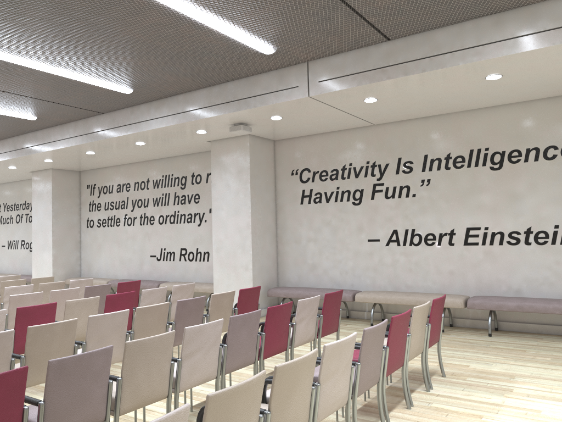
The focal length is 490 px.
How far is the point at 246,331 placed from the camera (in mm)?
4368

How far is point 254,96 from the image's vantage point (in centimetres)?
740

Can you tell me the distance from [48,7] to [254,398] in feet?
15.2

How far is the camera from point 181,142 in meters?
9.91

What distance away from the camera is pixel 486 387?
4.87 metres

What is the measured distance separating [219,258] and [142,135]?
2.80m

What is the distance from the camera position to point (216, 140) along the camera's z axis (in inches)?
388

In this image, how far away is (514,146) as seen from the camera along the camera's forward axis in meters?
7.54

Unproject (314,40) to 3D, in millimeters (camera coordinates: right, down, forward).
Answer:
(419, -2149, 6141)

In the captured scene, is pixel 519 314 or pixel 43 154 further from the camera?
pixel 43 154

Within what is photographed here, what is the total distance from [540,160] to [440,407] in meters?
4.62

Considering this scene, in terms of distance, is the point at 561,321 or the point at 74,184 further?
the point at 74,184

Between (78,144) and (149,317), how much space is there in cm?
613

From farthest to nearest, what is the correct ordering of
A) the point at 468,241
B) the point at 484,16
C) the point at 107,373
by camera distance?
the point at 468,241
the point at 484,16
the point at 107,373

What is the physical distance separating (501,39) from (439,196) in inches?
126

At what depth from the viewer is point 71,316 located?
564cm

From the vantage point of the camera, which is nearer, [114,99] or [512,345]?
[512,345]

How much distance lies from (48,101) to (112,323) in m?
5.51

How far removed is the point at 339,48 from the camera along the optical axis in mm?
6419

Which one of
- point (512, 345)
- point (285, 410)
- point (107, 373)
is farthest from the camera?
point (512, 345)

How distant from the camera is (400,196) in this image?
8538mm

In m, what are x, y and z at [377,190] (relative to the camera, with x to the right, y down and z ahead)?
(1.75, -0.37, 8.78)

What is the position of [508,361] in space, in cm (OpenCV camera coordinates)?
(269, 178, 576)
